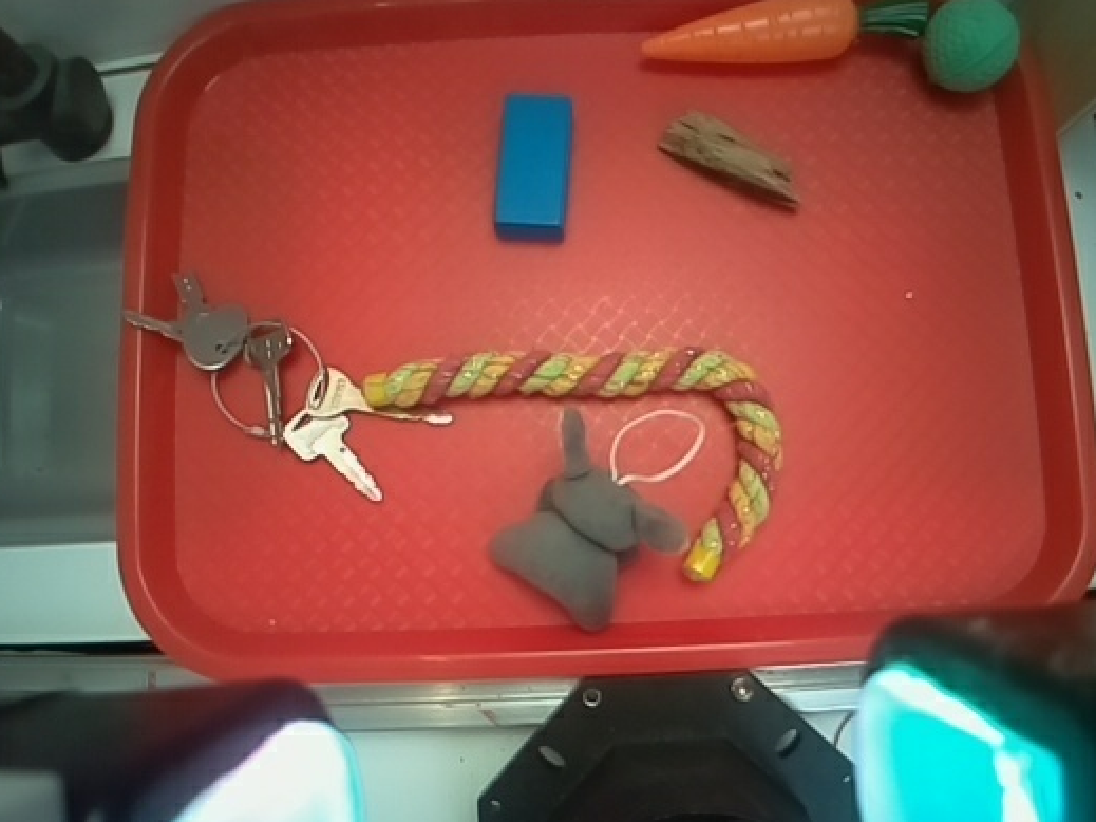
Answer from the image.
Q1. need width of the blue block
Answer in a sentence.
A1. It measures about 31 mm.

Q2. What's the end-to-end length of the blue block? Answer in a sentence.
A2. It comes to about 64 mm.

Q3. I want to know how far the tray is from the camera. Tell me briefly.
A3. Depth: 282 mm.

